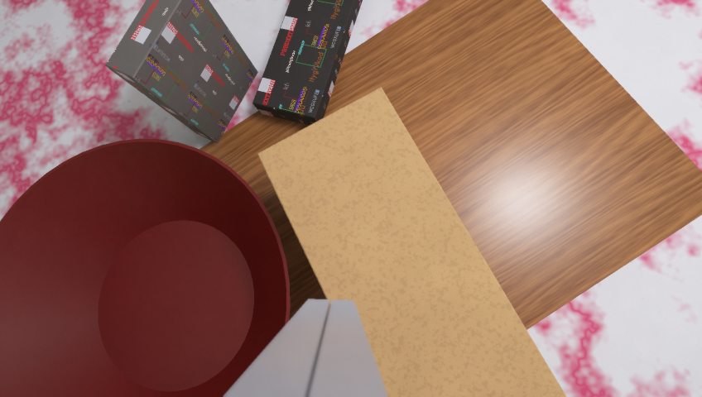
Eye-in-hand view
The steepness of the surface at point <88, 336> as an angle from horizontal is 55°.
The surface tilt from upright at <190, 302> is 90°.
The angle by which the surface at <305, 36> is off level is 0°.
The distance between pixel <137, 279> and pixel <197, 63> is 202 millimetres.
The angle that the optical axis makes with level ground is 75°.
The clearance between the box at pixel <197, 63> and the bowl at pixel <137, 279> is 25 millimetres.
